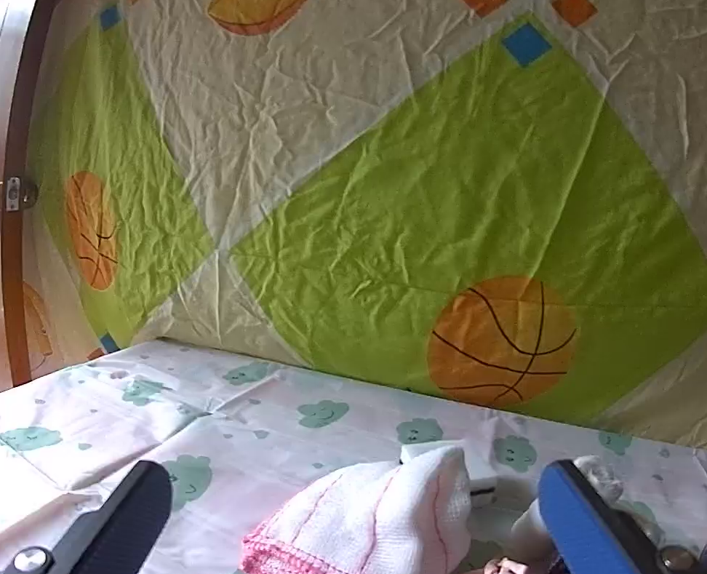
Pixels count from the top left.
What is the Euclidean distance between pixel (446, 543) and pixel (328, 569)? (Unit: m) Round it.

Close to 0.06 metres.

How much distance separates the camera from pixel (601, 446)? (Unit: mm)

Depth: 381 millimetres.

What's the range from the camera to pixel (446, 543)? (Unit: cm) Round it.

About 20 centimetres.

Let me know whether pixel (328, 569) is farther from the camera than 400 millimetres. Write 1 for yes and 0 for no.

0

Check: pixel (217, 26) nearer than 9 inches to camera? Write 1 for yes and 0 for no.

0

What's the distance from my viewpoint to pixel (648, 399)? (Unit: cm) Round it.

Somewhere near 39 centimetres.

